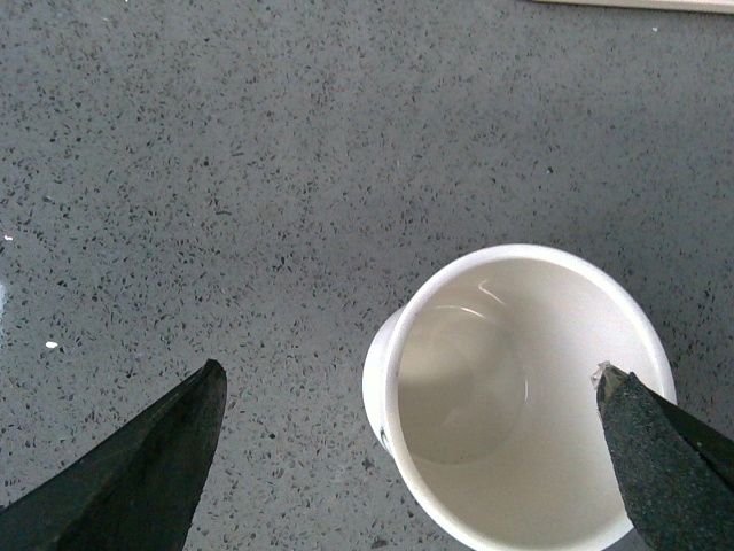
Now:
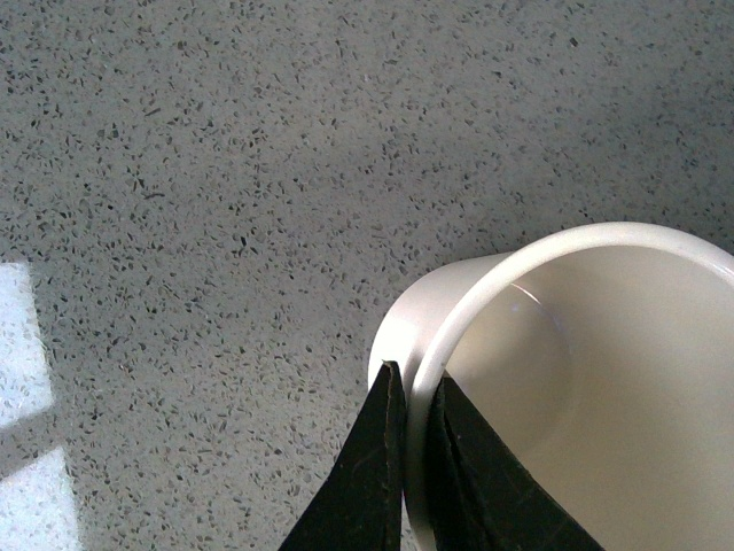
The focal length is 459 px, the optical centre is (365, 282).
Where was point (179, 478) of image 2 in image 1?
hidden
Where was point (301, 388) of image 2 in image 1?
[302, 384]
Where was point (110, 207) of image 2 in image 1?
[188, 214]
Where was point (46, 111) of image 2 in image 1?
[159, 138]
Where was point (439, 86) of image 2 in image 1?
[450, 180]
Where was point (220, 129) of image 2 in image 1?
[284, 176]
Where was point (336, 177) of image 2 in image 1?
[363, 228]
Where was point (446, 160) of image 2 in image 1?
[447, 232]
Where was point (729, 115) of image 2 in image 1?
[658, 243]
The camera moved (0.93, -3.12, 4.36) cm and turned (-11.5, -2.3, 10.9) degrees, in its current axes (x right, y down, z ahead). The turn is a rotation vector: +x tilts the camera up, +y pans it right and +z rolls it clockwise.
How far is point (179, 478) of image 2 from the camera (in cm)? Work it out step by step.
Same point in image 1: hidden, so can't triangulate
Depth ≈ 16.7 cm
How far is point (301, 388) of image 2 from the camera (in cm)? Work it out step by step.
Same point in image 1: (302, 384)
Lens distortion: small
With the camera's turn undone = (302, 384) rotated by (11.5, 2.3, -10.9) degrees = (333, 299)
Shift in y = 299 - 388 = -89 px
Pixels from centre = 299 - 282 = 17 px
Depth = (focal length · move down - pixels from centre · move ahead) / shift = (459 · (-3.12) - 17 · 4.36) / (-89) = (-1432.08 - 74.12) / (-89) = -1506.2 / (-89) = 16.9 cm
